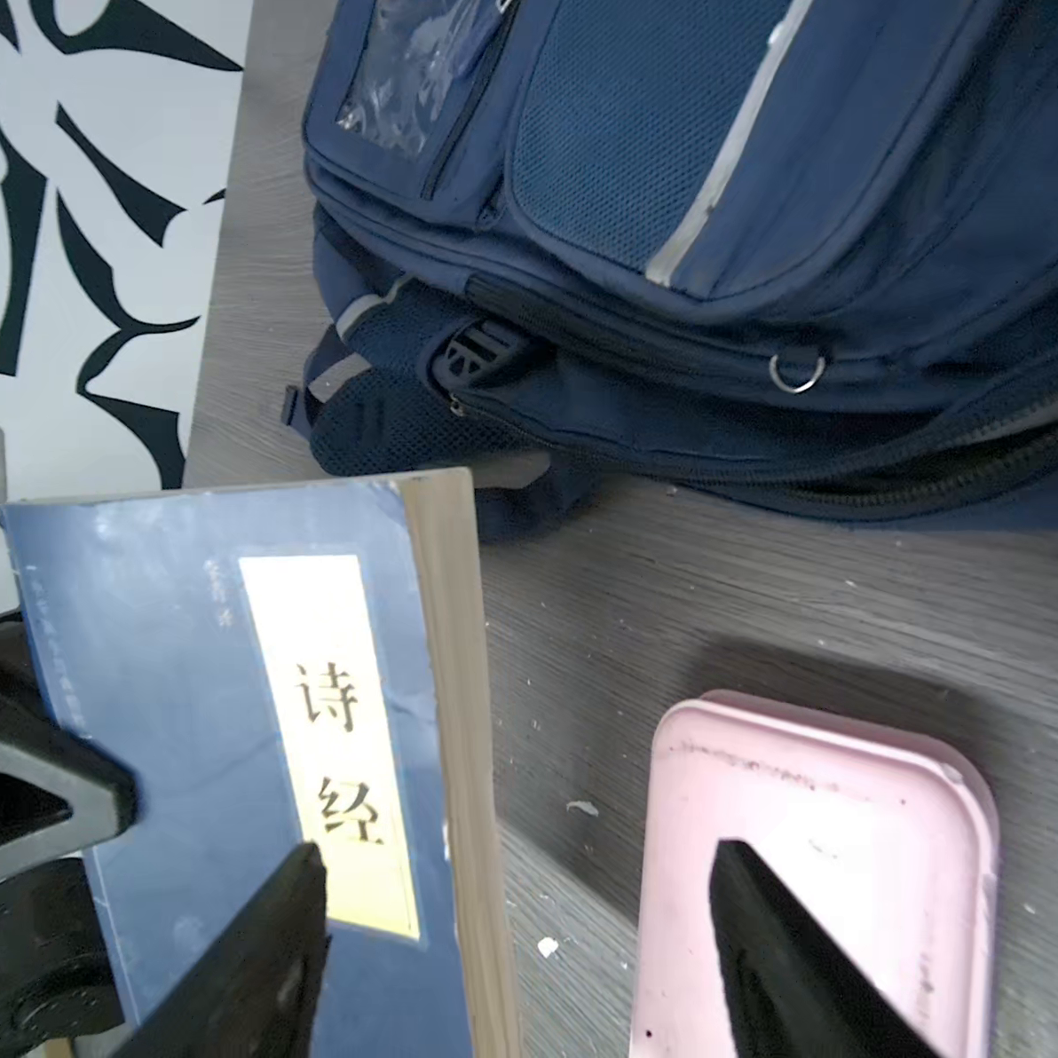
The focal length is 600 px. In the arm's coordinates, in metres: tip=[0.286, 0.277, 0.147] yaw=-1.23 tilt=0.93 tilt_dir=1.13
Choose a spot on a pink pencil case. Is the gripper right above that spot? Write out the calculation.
Pink pencil case: pixel (858, 804)
Where the gripper would land: (785, 762)
Error right in the picture ≈ 0.019 m
Error up in the picture ≈ -0.007 m
Picture right, in the arm's axes = (cos(yaw), sin(yaw)) = (cos(-1.23), sin(-1.23)) = (0.334, -0.942)
Picture up, in the arm's axes = (-sin(yaw), cos(yaw)) = (0.942, 0.334)
Move = error right * picture right + error up * picture up = 0.019 * (0.334, -0.942) + (-0.007) * (0.942, 0.334) = (0.000, -0.020) m
Target = tip + move = (0.286, 0.277) + (0.000, -0.020) = (0.286, 0.257) m
Distance to move = sqrt(0.000^2 + (-0.020)^2) = 0.02000 m
Lined up (within 0.02 m)? 0.02000 >= 0.02, so no
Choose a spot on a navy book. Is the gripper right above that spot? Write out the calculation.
Navy book: pixel (255, 630)
Where the gripper would land: (785, 762)
Error right in the picture ≈ -0.073 m
Error up in the picture ≈ 0.034 m
Picture right, in the arm's axes = (cos(yaw), sin(yaw)) = (cos(-1.23), sin(-1.23)) = (0.334, -0.942)
Picture up, in the arm's axes = (-sin(yaw), cos(yaw)) = (0.942, 0.334)
Move = error right * picture right + error up * picture up = -0.073 * (0.334, -0.942) + 0.034 * (0.942, 0.334) = (0.008, 0.080) m
Target = tip + move = (0.286, 0.277) + (0.008, 0.080) = (0.294, 0.357) m
Distance to move = sqrt(0.008^2 + 0.080^2) = 0.080 m
Lined up (within 0.02 m)? 0.080 >= 0.02, so no
